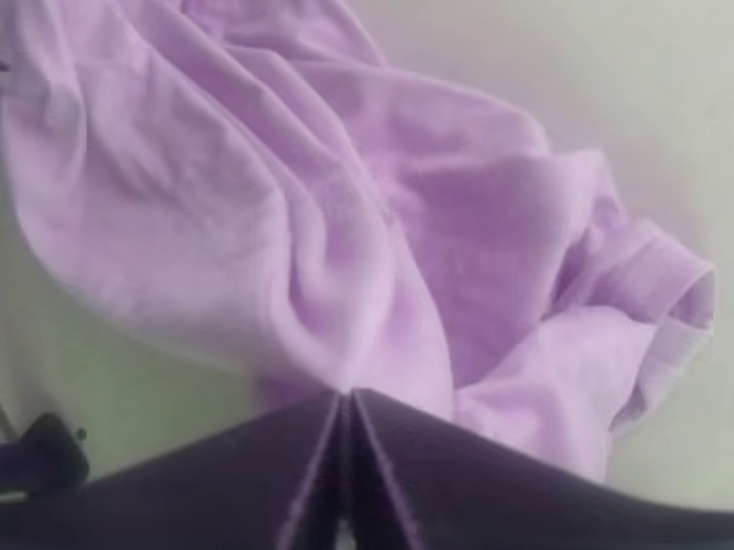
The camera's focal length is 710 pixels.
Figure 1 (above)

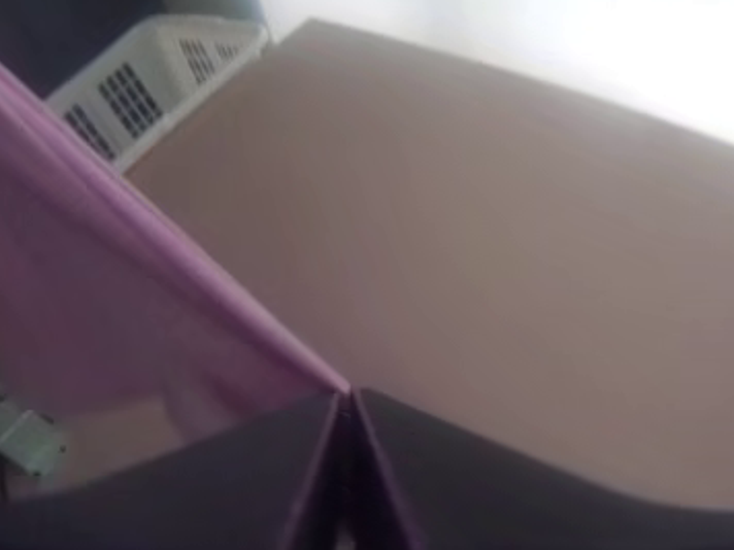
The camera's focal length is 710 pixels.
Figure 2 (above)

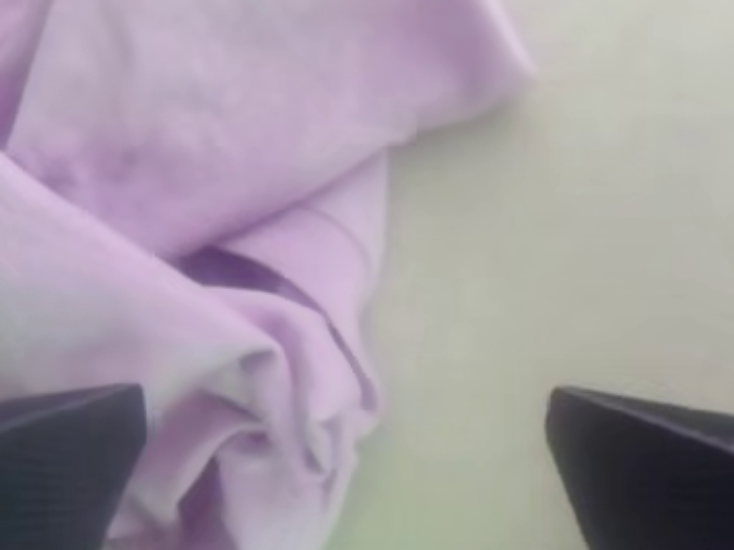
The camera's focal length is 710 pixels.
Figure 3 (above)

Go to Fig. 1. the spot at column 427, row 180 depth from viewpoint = 11.4in.
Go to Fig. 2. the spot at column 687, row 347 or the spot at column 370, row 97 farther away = The spot at column 370, row 97.
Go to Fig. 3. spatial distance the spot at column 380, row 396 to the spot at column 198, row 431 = 2.4in.
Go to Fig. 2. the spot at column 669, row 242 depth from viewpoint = 23.9in.
